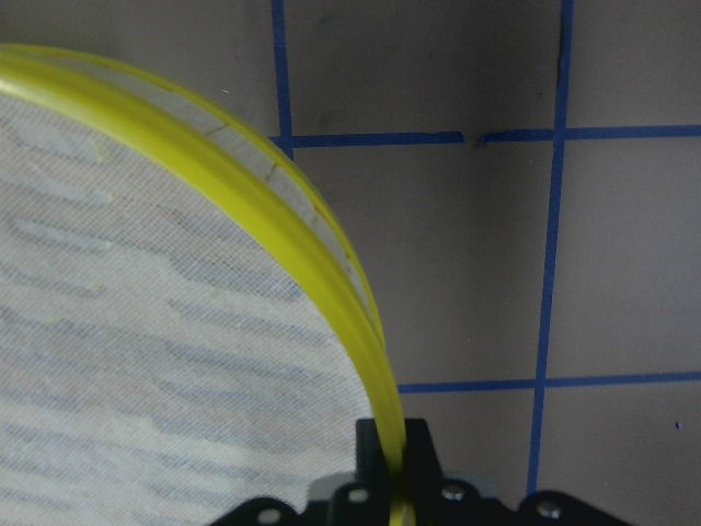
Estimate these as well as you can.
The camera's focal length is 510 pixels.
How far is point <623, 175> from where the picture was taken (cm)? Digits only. 44.9
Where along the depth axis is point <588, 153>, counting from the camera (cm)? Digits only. 44.3
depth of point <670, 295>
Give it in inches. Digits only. 18.9
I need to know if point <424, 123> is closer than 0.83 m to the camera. Yes.
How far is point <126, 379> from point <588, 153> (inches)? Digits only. 16.3
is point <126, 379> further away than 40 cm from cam No.
